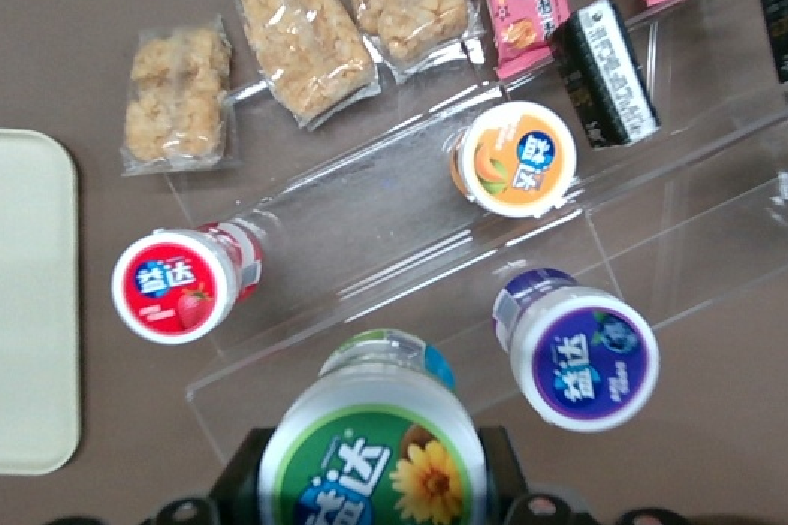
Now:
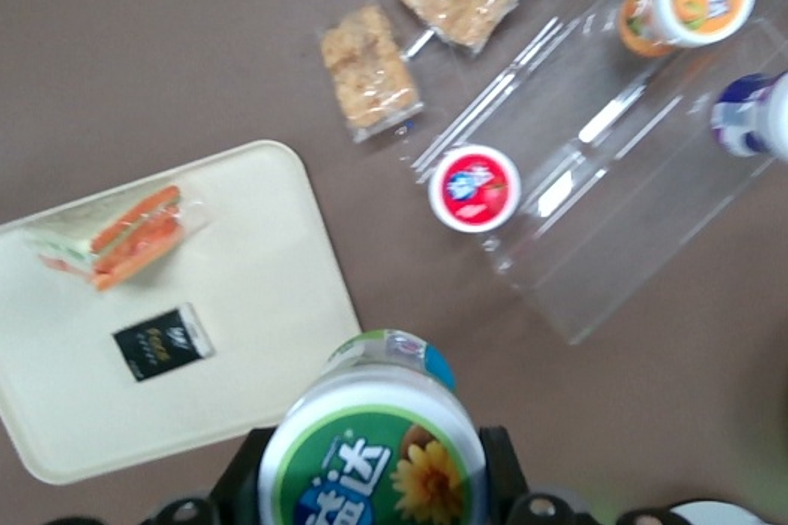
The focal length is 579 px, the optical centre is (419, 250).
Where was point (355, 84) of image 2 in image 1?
[150, 109]
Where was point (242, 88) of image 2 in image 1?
[38, 64]
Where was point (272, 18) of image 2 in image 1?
[101, 1]
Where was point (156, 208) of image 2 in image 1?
out of view
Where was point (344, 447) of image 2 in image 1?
moved
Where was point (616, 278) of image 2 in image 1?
hidden
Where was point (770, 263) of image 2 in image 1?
[565, 468]
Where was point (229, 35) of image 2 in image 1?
out of view
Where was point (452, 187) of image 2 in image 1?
[142, 276]
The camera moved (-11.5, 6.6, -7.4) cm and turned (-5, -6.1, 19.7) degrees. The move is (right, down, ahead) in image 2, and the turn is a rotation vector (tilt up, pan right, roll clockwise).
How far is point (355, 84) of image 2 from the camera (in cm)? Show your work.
Same point in image 1: (150, 109)
Lens distortion: small
Without the rotation = (150, 109) rotated by (5, 6.1, -19.7) degrees = (178, 150)
Parallax in x = 178 - 355 = -177 px
Pixels from centre = 178 - 419 = -241 px
Depth = (focal length × move right - pixels from centre × move ahead) / parallax = (579 × (-11.5) - (-241) × (-7.4)) / (-177) = (-6658.5 - 1783.4) / (-177) = -8441.9 / (-177) = 47.7 cm
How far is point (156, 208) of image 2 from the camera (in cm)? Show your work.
Same point in image 1: out of view, so can't triangulate
Estimated depth ≈ 50.9 cm
